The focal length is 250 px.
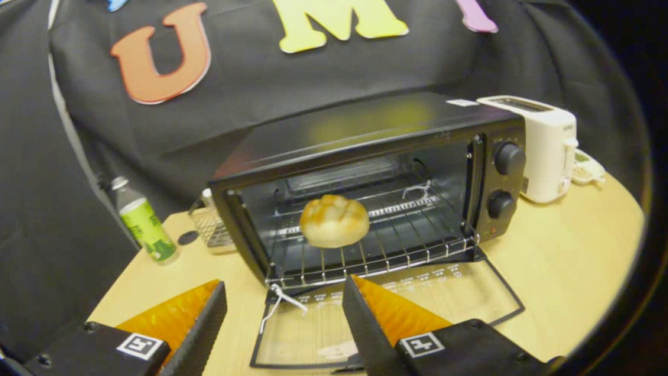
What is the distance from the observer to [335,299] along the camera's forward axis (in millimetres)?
273

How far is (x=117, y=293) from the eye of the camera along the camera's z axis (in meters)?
0.300

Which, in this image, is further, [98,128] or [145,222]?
[98,128]

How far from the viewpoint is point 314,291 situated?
0.291 meters

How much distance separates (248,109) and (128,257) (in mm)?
688

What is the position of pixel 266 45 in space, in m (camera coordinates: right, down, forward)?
(-0.146, -0.404, 0.490)

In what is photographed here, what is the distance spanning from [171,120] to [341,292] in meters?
0.604

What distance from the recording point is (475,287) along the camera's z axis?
22.8 cm

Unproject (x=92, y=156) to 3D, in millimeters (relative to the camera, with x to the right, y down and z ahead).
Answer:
(-750, -118, 486)

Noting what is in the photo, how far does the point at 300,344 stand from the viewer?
211mm

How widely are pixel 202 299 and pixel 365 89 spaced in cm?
59.2

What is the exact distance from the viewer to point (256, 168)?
0.207 metres

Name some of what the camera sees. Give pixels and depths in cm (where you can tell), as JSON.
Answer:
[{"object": "black toaster oven", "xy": [400, 130], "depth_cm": 21.8}, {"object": "white cord", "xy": [291, 300]}, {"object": "wooden table", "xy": [569, 259]}, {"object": "green-labelled bottle", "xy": [144, 222], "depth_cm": 33.7}, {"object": "small clear container", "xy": [210, 225]}, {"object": "white pop-up toaster", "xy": [543, 145]}]

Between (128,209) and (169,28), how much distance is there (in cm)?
57.2

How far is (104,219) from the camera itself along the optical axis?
514 millimetres

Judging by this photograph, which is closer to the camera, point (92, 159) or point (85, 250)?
point (85, 250)

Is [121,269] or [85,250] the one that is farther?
[121,269]

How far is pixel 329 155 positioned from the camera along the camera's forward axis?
0.203 metres
